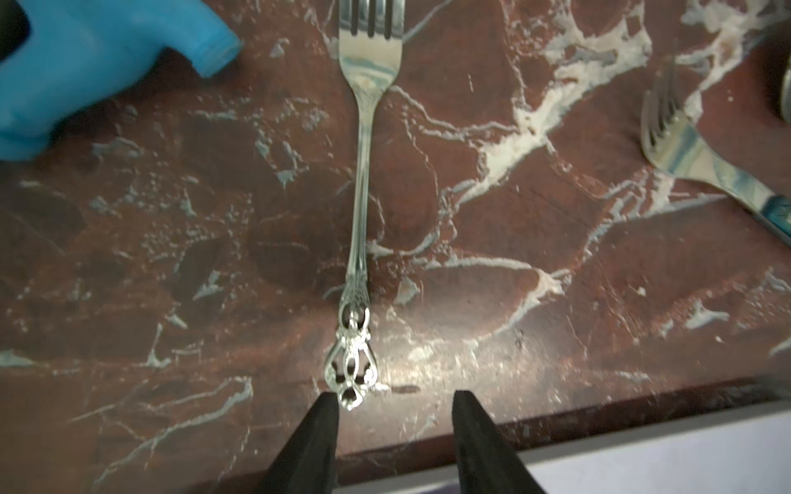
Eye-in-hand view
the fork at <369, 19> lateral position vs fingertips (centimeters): 1.1 to the left
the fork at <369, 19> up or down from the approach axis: up
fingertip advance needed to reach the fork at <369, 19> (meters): 0.084
